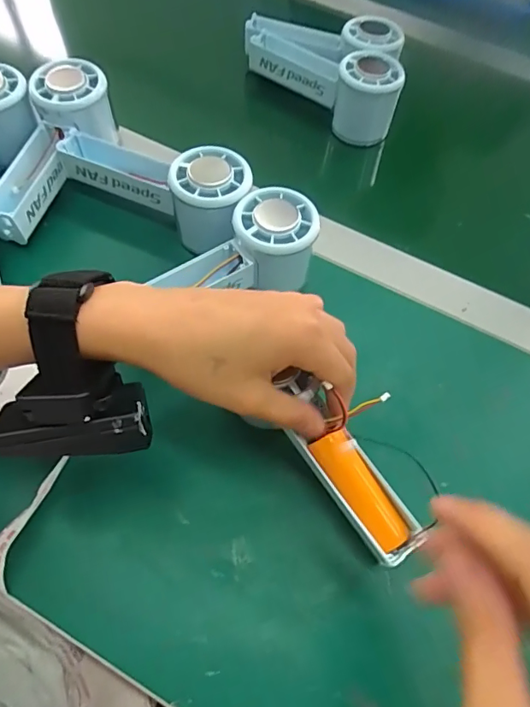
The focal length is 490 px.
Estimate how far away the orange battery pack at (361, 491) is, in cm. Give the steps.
Opposite edges: (324, 436), (400, 549)
Real size ≈ 7.4 cm
Apparent size = √((400 - 324)² + (549 - 436)²) = 136 px
Distance = focal length × real size / apparent size = 490 × 7.4 / 136 = 26.7 cm
